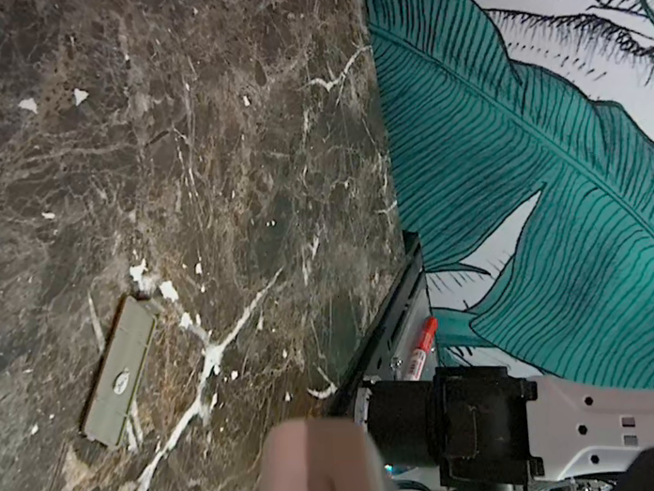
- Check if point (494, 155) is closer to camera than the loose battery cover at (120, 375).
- no
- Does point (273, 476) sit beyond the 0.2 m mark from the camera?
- no
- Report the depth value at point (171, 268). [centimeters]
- approximately 32.3 cm
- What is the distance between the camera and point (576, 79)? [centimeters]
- approximately 68.8 cm
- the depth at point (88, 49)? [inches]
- approximately 10.7 in
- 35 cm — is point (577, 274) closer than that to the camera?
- no
